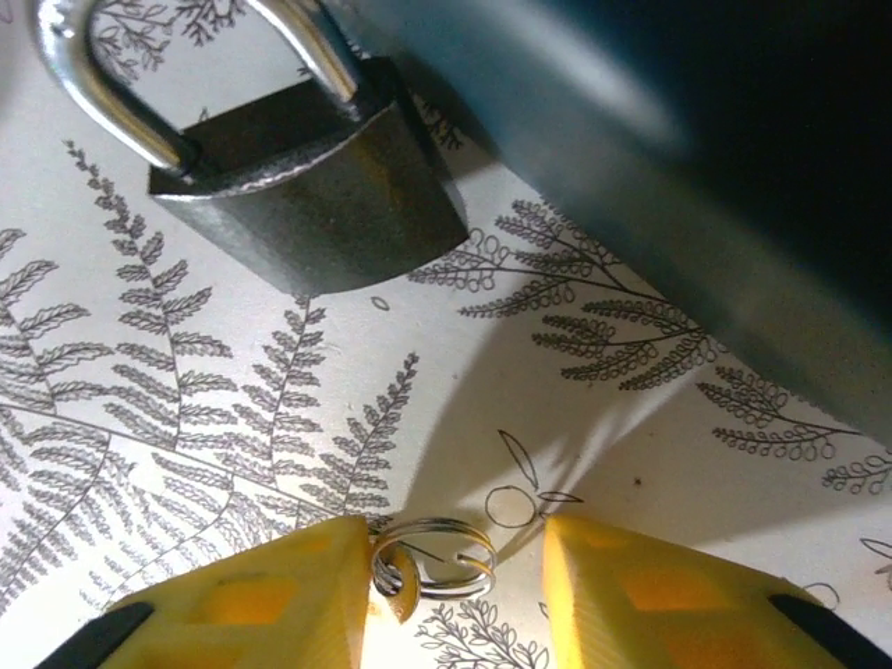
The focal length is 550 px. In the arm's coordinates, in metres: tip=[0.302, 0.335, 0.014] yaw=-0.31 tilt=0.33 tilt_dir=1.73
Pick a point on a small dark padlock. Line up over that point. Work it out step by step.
Small dark padlock: pixel (314, 181)
Spot straight below the gripper: (458, 536)
Error right in the image ≈ -0.011 m
Error up in the image ≈ 0.056 m
Image right, in the arm's axes = (cos(yaw), sin(yaw)) = (cos(-0.31), sin(-0.31)) = (0.952, -0.305)
Image up, in the arm's axes = (-sin(yaw), cos(yaw)) = (0.305, 0.952)
Move = error right × image right + error up × image up = -0.011 × (0.952, -0.305) + 0.056 × (0.305, 0.952) = (0.007, 0.057) m
Target = tip + move = (0.302, 0.335) + (0.007, 0.057) = (0.309, 0.392) m
Distance to move = √(0.007² + 0.057²) = 0.057 m
Lined up already (within 0.02 m)? 0.057 ≥ 0.02, so no
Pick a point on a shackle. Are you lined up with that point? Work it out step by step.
Shackle: pixel (301, 21)
Spot straight below the gripper: (458, 536)
Error right in the image ≈ -0.007 m
Error up in the image ≈ 0.069 m
Image right, in the arm's axes = (cos(yaw), sin(yaw)) = (cos(-0.31), sin(-0.31)) = (0.952, -0.305)
Image up, in the arm's axes = (-sin(yaw), cos(yaw)) = (0.305, 0.952)
Move = error right × image right + error up × image up = -0.007 × (0.952, -0.305) + 0.069 × (0.305, 0.952) = (0.014, 0.068) m
Target = tip + move = (0.302, 0.335) + (0.014, 0.068) = (0.316, 0.403) m
Distance to move = √(0.014² + 0.068²) = 0.069 m
Lined up (within 0.02 m)? 0.069 ≥ 0.02, so no
